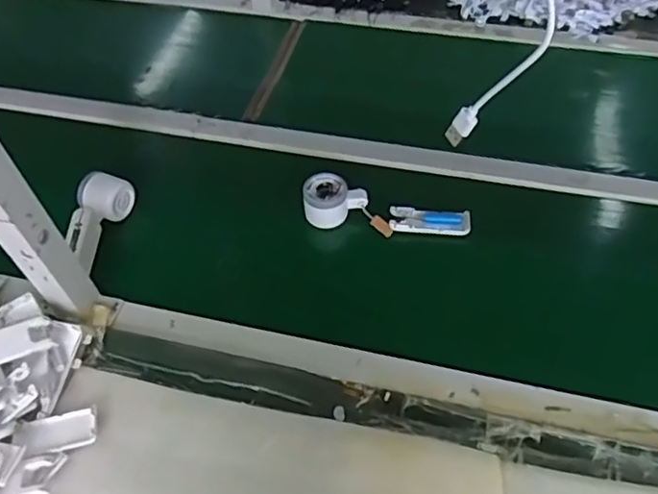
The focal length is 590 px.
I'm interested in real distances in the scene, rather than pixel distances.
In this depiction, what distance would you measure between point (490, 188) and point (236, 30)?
64.4 centimetres

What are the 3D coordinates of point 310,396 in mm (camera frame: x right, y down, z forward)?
(-20, 164, 646)

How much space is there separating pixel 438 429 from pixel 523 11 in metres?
0.779

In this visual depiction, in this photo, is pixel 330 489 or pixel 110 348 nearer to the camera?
pixel 330 489

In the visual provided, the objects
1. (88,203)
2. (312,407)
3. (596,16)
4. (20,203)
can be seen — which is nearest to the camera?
(20,203)

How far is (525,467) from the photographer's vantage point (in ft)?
1.920

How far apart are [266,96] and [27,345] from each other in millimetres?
533

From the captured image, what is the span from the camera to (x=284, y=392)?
65.2cm

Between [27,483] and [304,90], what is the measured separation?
81.5 cm

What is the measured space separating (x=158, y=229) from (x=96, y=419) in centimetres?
29.8

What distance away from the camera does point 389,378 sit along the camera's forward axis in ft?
2.154

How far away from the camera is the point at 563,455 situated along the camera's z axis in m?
0.595

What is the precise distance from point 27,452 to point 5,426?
0.035 meters

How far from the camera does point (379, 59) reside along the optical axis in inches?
43.68

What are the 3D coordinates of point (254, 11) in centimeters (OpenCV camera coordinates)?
(-14.2, -44.6, 111.6)

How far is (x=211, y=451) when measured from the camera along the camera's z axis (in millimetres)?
614

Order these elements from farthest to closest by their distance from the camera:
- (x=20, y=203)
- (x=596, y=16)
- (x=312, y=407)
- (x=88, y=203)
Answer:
1. (x=596, y=16)
2. (x=88, y=203)
3. (x=312, y=407)
4. (x=20, y=203)

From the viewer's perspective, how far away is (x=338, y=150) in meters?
0.912

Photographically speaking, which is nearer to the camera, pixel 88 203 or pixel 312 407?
pixel 312 407

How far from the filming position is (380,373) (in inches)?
26.06

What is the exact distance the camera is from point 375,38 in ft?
3.594

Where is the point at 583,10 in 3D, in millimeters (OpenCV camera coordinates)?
(442, -411, 1025)

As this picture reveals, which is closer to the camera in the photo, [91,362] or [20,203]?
[20,203]
